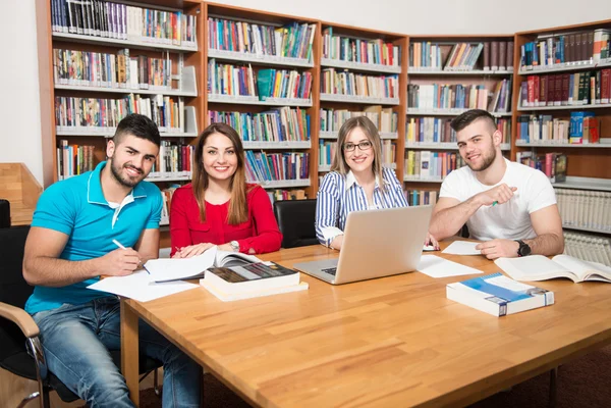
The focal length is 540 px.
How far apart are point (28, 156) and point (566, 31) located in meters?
4.33

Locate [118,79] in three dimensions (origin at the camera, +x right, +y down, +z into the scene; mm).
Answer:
(-1248, -833, 3605)

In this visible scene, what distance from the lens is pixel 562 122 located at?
4.51 meters

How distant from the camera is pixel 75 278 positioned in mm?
1716

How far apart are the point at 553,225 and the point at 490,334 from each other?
123cm

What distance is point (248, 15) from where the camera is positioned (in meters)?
4.19

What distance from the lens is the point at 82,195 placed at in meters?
1.87

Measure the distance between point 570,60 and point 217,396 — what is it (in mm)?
3809

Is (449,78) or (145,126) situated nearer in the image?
(145,126)

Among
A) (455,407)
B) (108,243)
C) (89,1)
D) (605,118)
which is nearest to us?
(455,407)

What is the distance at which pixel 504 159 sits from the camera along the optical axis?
8.32 ft

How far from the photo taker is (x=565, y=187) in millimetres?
4500

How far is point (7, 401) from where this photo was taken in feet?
7.20

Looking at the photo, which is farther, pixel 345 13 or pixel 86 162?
pixel 345 13

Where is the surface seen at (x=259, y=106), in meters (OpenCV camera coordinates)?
(-0.39, -0.81, 4.50)

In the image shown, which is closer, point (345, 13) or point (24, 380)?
point (24, 380)

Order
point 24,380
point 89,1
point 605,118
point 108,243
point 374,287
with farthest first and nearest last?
point 605,118 → point 89,1 → point 24,380 → point 108,243 → point 374,287

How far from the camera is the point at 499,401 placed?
244 centimetres

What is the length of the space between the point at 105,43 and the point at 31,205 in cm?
118

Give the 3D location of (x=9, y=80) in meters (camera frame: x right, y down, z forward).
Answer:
(-1.92, -0.80, 3.50)

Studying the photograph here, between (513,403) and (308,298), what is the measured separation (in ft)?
4.79

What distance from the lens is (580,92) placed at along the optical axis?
4.37 meters

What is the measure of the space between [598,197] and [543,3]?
6.23 ft
